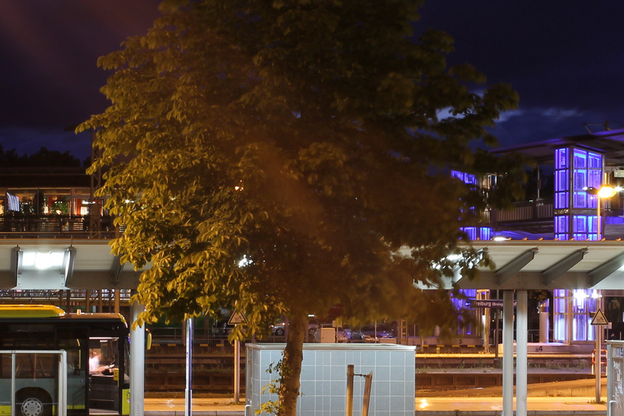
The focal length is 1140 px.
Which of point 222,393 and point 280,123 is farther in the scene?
point 222,393

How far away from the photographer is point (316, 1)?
9.50 meters

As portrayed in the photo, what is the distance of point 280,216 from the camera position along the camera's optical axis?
9593mm

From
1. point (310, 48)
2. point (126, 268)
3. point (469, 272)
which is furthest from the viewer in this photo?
point (126, 268)

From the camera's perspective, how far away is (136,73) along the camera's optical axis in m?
10.1

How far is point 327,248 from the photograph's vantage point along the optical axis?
9579mm

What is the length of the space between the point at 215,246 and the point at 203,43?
70.8 inches

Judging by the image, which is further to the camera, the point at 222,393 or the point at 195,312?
the point at 222,393

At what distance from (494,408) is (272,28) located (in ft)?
78.5

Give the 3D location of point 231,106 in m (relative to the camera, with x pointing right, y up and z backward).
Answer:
(-0.67, 0.84, -9.56)

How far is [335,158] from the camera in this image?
9140 millimetres

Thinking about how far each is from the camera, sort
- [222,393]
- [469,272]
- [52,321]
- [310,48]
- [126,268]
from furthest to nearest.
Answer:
1. [222,393]
2. [52,321]
3. [126,268]
4. [469,272]
5. [310,48]

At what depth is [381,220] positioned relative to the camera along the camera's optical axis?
989 centimetres

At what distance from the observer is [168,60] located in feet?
31.8

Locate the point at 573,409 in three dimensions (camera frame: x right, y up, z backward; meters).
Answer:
(7.41, -5.70, -32.02)

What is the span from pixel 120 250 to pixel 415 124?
2.97 meters

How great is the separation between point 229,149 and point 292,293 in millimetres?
1327

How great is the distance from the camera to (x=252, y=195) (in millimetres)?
9492

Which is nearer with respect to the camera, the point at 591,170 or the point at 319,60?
the point at 319,60

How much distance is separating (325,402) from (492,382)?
26603 mm

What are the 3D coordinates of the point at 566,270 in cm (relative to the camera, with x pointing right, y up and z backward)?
(456, -111, -2031)

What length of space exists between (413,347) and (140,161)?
987 centimetres

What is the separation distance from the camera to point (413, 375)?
62.1 feet
